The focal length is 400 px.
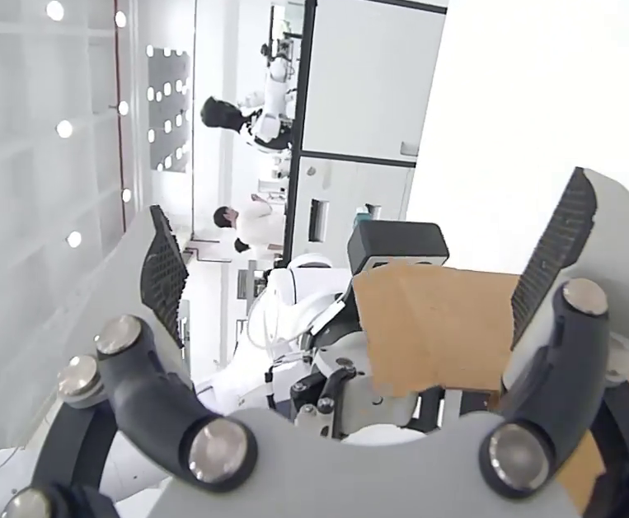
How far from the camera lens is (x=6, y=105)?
4097 millimetres

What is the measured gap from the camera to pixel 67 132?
493.3 centimetres

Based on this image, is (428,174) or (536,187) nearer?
(536,187)

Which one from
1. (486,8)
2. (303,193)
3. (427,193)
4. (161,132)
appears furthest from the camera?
(161,132)

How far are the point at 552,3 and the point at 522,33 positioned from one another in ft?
0.162

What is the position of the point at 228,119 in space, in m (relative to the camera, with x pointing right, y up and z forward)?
(-0.578, 0.890, 2.504)

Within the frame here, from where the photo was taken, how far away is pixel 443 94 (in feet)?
1.760

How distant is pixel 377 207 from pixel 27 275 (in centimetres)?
501.6

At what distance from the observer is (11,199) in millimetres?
4402

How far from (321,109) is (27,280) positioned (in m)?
5.061

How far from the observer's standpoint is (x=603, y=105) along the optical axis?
0.238m

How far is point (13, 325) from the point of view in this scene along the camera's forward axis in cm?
471.5

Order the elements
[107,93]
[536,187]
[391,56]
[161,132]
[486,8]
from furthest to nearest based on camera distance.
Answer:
1. [161,132]
2. [107,93]
3. [391,56]
4. [486,8]
5. [536,187]

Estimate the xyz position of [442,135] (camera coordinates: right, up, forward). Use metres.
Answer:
(0.176, 0.177, 0.538)

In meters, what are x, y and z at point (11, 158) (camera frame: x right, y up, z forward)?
(-3.140, 1.042, 4.300)

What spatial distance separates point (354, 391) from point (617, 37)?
30.3cm

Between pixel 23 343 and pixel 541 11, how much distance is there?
5.795 m

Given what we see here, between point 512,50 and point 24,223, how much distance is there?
540.5 cm

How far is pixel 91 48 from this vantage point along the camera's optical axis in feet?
16.663

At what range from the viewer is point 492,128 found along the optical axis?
0.399m

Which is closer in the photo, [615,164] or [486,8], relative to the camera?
[615,164]

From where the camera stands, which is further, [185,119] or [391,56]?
[185,119]

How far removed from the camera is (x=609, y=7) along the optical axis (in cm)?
22.4
